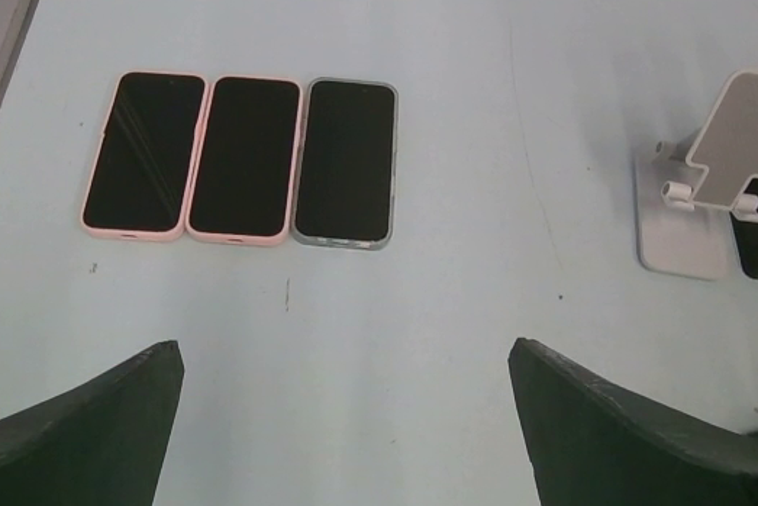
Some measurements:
(1) The phone at (141, 171) less wide than 0.18 m?
Solution: yes
(2) Depth estimate for the phone at (141, 171), please. (Unit: m) Round it. Leave out the unit.
Solution: 0.42
